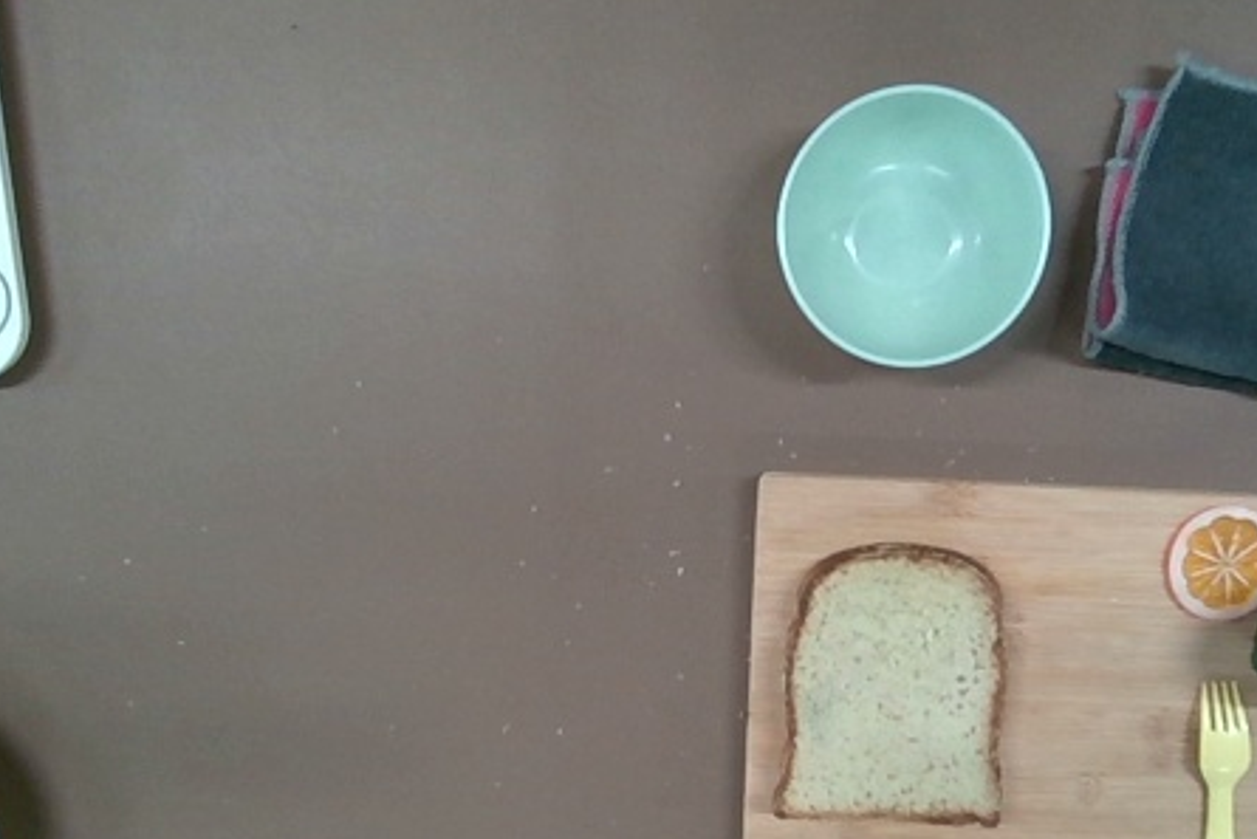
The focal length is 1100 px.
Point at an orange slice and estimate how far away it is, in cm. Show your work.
Location: (1224, 555)
Endpoints: (1224, 507), (1224, 620)
Span in the image = 620 − 507 = 113 px
Physical span ≈ 5.7 cm
Depth = focal length × physical span / span in the image = 1100 × 5.7 / 113 = 55.5 cm
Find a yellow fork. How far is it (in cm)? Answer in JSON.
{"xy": [1224, 741], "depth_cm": 54.9}
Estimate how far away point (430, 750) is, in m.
0.58
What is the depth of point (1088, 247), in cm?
52.9
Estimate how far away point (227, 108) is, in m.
0.52
